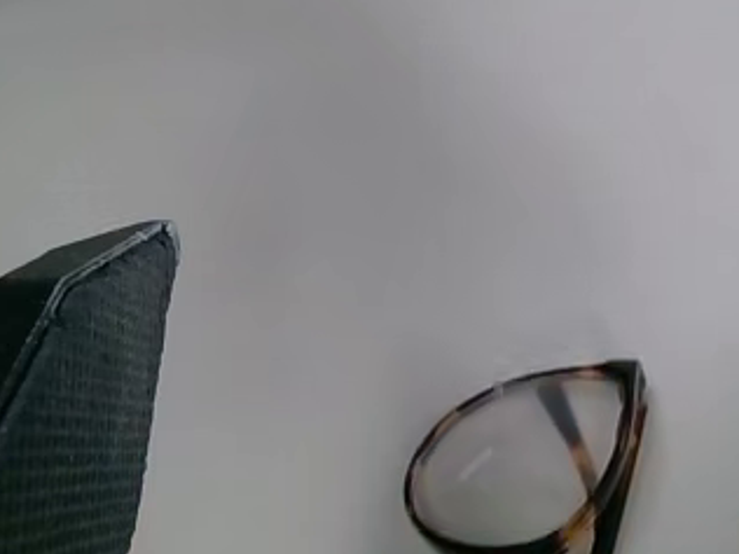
Roughly how far is pixel (22, 447) from pixel (574, 468) in the actual scene, in inches? Reply in plain English.
The distance is about 6.0 inches.
What depth would a depth sensor at the camera report for pixel (129, 267), in inches? Reply in plain English.
Around 3.5 inches.
In this picture, how far from the camera is pixel (38, 403), in inches? Reply in plain English.
Roughly 2.7 inches from the viewpoint.
How much distance separates the camera from pixel (585, 414), in inches? Reply in plain English.
Approximately 8.2 inches.
